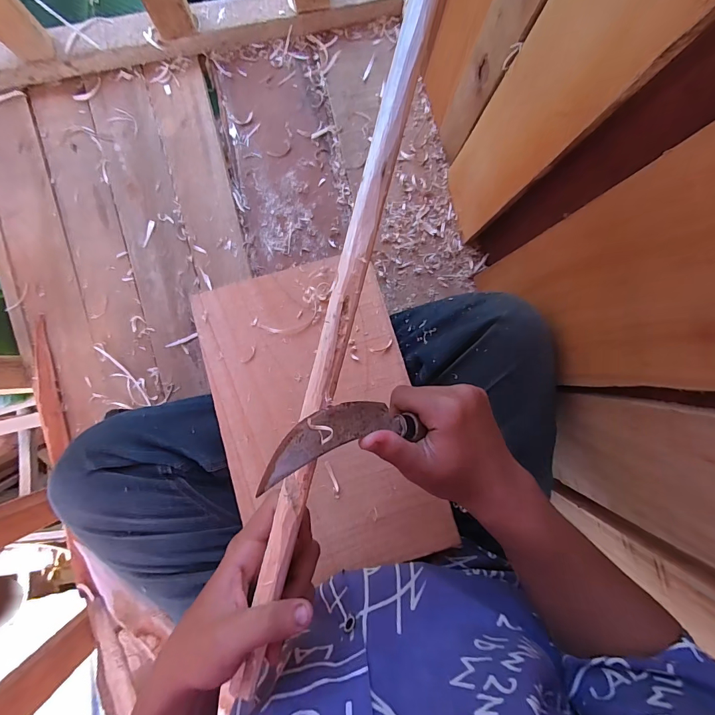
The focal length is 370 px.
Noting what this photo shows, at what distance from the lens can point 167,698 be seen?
23.7 centimetres

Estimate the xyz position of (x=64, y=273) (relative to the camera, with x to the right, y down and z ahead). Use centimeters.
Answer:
(-45.2, -13.0, 57.5)

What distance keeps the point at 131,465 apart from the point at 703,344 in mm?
476

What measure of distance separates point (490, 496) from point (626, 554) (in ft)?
0.859

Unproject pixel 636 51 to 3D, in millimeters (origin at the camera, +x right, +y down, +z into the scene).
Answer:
(184, -201, 245)

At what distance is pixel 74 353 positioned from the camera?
57.6 centimetres

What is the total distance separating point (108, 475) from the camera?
1.141 ft

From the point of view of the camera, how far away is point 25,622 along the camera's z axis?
141.4 centimetres

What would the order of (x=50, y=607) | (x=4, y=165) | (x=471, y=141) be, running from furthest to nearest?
(x=50, y=607) → (x=4, y=165) → (x=471, y=141)

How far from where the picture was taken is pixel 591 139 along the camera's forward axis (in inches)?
12.62

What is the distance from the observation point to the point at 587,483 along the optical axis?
0.440 meters

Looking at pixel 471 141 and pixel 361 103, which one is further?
pixel 361 103

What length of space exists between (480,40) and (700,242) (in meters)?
0.339

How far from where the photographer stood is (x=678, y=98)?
0.245 m

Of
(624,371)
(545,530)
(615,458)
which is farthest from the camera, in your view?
(615,458)

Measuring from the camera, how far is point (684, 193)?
242mm

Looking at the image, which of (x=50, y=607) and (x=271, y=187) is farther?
(x=50, y=607)

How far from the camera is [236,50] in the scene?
1.938ft

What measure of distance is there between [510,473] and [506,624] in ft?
0.463

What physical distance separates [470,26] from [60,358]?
718 millimetres

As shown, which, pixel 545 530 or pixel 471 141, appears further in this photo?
pixel 471 141

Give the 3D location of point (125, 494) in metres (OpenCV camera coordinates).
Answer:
(-0.217, 0.128, 0.347)

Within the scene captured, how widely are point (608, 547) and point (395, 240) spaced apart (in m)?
0.491
